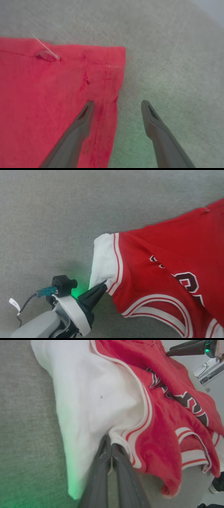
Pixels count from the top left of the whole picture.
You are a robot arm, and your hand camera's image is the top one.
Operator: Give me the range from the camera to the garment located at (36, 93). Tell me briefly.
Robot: In camera coordinates, the garment located at (36, 93) has a depth of 11.6 centimetres.
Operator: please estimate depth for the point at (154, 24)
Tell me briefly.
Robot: The point at (154, 24) lies at roughly 16.5 centimetres from the camera.
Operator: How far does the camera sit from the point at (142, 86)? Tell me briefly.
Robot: The camera is separated from the point at (142, 86) by 14.6 centimetres.
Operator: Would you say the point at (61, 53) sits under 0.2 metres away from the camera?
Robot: Yes
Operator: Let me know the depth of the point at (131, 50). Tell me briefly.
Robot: From where the picture was taken, the point at (131, 50) is about 15.2 centimetres away.
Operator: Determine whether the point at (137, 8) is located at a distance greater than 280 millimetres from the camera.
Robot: No
